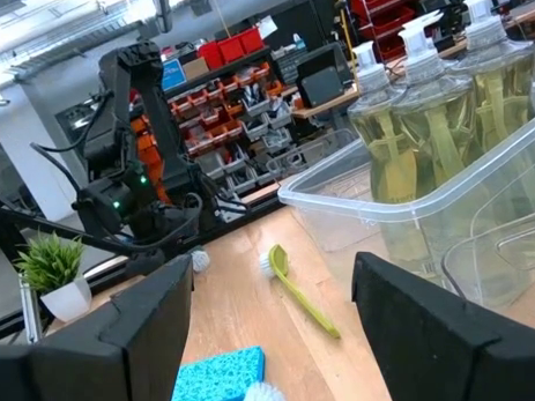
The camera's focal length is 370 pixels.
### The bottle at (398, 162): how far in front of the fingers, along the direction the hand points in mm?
241 millimeters

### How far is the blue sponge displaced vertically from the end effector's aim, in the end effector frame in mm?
240 millimeters down

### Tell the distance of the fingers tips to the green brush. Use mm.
416 millimeters

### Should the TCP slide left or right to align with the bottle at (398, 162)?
right

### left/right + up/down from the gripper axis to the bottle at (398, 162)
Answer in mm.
142 millimeters right, then 29 millimeters down

